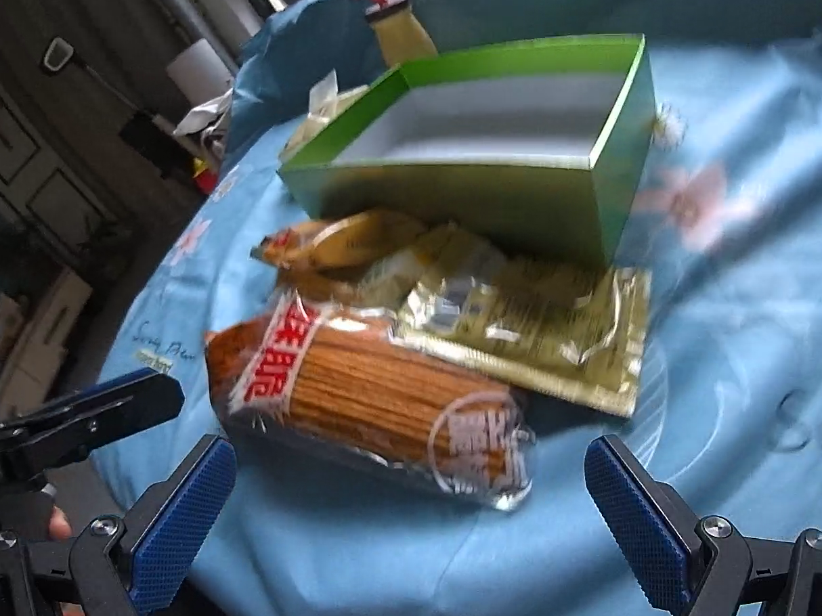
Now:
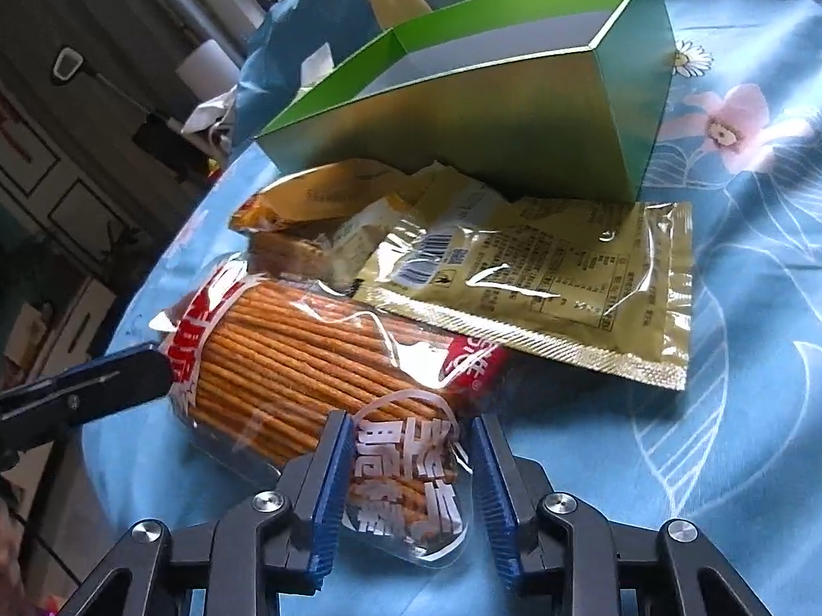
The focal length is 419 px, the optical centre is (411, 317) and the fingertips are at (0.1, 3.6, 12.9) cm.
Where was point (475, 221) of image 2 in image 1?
[486, 278]
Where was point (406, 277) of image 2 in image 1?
[436, 323]
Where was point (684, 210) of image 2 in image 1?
[645, 278]
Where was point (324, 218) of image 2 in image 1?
[358, 263]
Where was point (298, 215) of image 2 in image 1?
[338, 260]
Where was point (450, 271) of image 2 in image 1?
[470, 321]
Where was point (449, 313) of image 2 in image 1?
[469, 353]
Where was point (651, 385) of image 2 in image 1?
[609, 412]
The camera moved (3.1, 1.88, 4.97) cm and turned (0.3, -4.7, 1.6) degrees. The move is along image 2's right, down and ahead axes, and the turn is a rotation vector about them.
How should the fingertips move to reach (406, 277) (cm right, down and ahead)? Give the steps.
Match in image 1: (436, 323)
Lens distortion: small
Without the rotation = (436, 323) rotated by (-0.3, 4.7, -1.6) degrees = (471, 324)
Shift in x = 471 - 406 = 65 px
Pixels from centre = 471 - 411 = 60 px
Depth = (focal length · move right - pixels from centre · move ahead) / shift = (419 · 3.1 - 60 · 4.97) / 65 = (1298.9 - 298.2) / 65 = 1000.7 / 65 = 15.4 cm
Right of the camera = (x - centre x) · depth / focal length = (406 - 411) · 15.4 / 419 = -0.2 cm
Down from the camera = (y - centre y) · depth / focal length = (277 - 317) · 15.4 / 419 = -1.5 cm
Offset = (right, down, depth) - fingertips = (-0.2, -1.5, 15.4) - (0.1, 3.6, 12.9) = (-0.3, -5.1, 2.5) cm
Is that point where the fingertips would close? no
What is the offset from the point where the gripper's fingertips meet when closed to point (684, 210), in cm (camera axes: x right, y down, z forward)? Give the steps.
Match in image 1: (645, 278)
Lens distortion: too large to triangulate
Depth ≈ 13.8 cm
Right of the camera ≈ 11.0 cm
Down from the camera ≈ -4.3 cm
Offset = (right, down, depth) - fingertips = (11.0, -4.3, 13.8) - (0.1, 3.6, 12.9) = (10.9, -7.9, 0.9) cm
Is that point where the fingertips would close? no
